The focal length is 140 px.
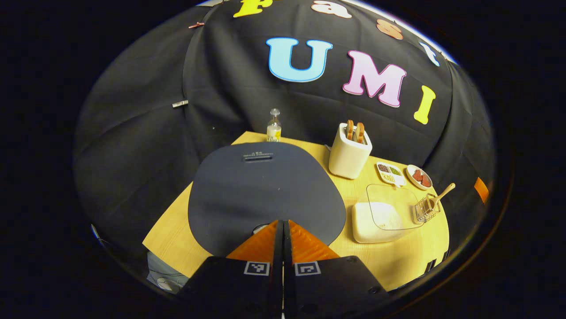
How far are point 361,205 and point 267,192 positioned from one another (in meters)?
0.320

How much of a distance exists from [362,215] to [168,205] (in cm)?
102.0

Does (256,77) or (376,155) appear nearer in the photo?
(256,77)

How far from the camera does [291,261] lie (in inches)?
2.83

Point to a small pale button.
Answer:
(256, 230)

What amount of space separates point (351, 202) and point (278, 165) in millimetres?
326

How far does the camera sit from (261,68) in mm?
547

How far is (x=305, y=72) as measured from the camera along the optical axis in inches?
21.14

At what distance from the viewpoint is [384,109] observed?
55.4 centimetres

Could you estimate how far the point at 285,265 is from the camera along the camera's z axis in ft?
0.227

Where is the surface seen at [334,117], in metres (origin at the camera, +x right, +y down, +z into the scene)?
(0.263, -0.259, 0.646)

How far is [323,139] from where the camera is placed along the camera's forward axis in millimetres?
728

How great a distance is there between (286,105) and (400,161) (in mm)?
824

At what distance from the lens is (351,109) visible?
0.603 metres

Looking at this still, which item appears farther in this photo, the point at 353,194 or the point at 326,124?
the point at 326,124

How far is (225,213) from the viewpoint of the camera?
155 mm

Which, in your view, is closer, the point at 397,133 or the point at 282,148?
the point at 282,148

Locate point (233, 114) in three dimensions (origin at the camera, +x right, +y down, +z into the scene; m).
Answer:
(-0.276, -0.303, 0.713)
